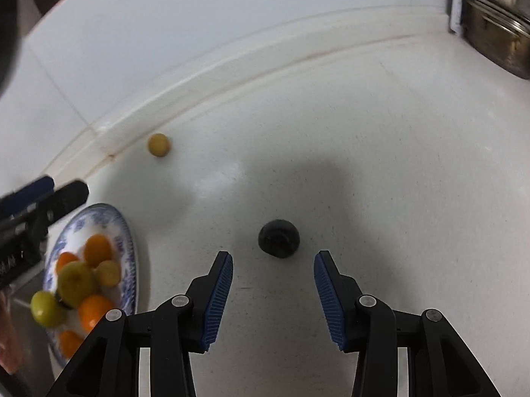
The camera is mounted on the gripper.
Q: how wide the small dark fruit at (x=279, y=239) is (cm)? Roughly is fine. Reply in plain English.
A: The span of the small dark fruit at (x=279, y=239) from edge to edge is 3 centimeters.
